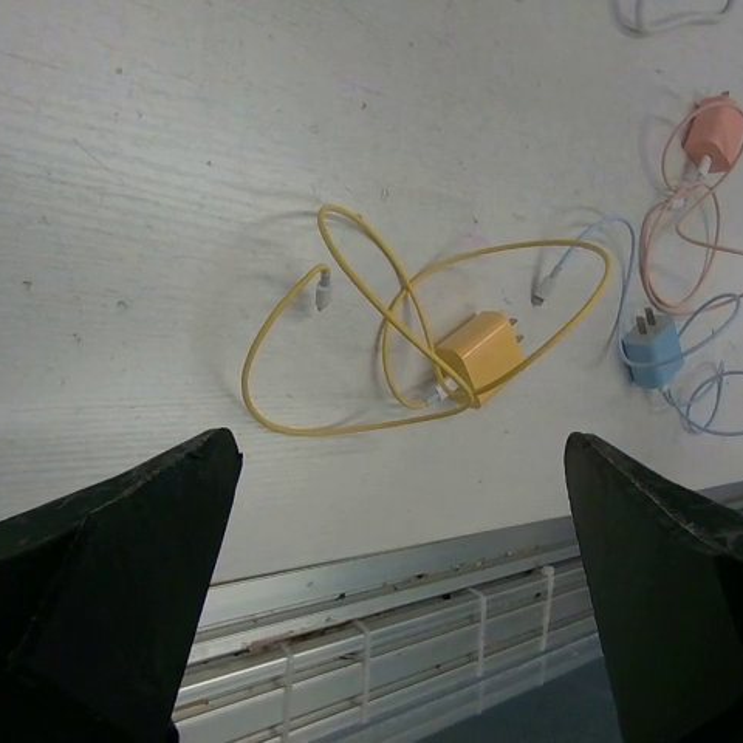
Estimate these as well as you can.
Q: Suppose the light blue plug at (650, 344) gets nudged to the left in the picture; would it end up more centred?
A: Yes.
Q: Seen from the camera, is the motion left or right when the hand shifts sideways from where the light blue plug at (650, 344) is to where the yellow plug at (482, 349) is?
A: Left.
